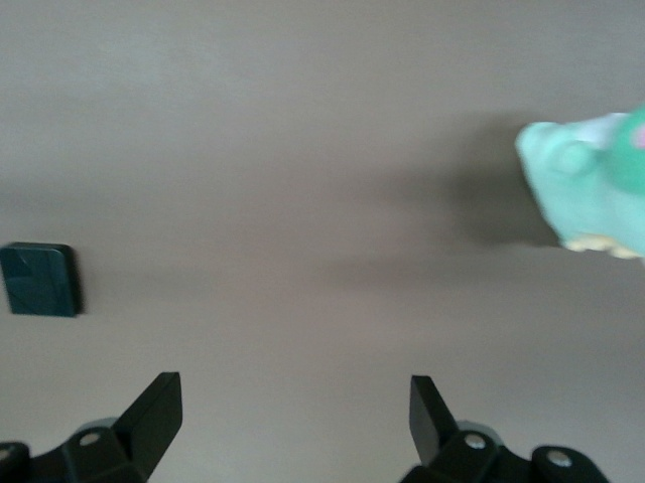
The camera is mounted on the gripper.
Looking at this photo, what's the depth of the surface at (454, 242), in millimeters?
413 millimeters.
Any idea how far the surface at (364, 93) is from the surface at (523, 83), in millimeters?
150 millimeters.
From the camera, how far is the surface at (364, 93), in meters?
0.371 meters.
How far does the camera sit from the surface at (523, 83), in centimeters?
36.5 centimeters.
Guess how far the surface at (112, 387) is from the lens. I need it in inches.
18.9 inches.
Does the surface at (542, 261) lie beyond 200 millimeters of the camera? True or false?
True.
